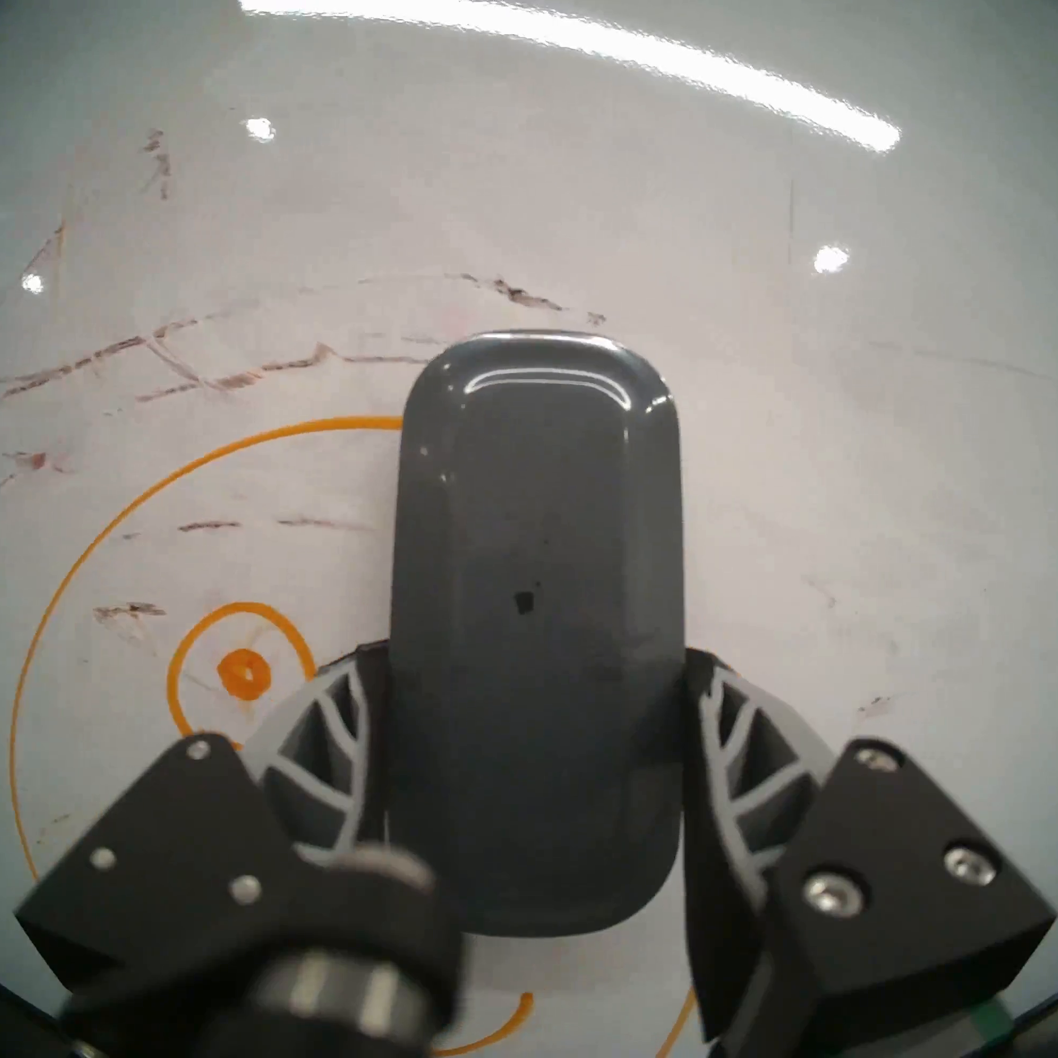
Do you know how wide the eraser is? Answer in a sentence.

I'd say 6.0 cm.

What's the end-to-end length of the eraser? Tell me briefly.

About 12.9 cm, I think.

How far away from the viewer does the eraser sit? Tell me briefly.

10.2 cm.

